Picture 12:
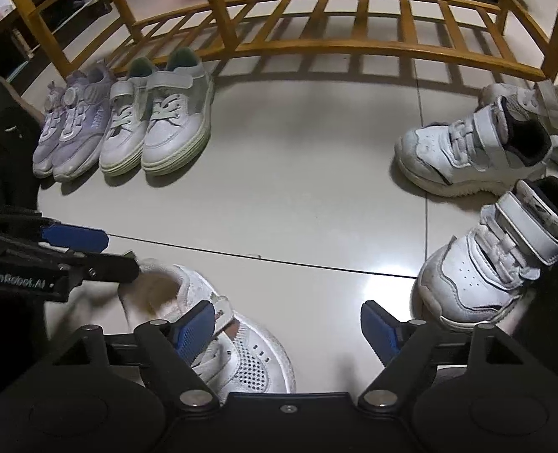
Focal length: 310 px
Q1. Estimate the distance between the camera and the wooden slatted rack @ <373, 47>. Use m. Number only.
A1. 0.307

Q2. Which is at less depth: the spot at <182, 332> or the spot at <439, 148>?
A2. spot at <182, 332>

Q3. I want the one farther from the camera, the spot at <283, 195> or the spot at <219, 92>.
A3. spot at <219, 92>

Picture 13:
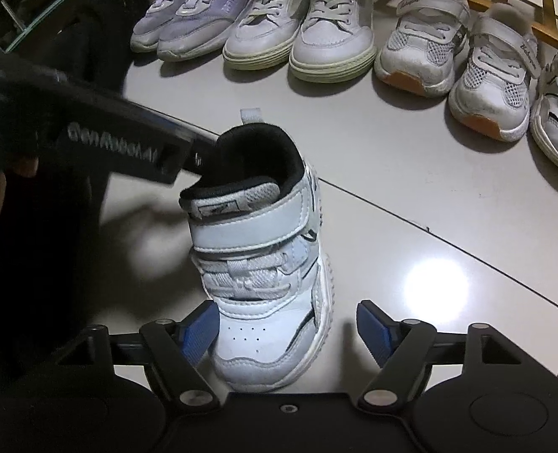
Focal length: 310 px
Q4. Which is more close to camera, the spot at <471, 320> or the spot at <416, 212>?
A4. spot at <471, 320>

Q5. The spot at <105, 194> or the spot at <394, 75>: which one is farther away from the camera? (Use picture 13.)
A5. spot at <105, 194>

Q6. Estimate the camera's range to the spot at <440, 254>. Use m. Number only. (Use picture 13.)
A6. 0.190

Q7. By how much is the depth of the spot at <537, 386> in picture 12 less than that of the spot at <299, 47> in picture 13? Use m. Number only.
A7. 0.205

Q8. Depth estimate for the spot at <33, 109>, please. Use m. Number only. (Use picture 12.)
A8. 0.447

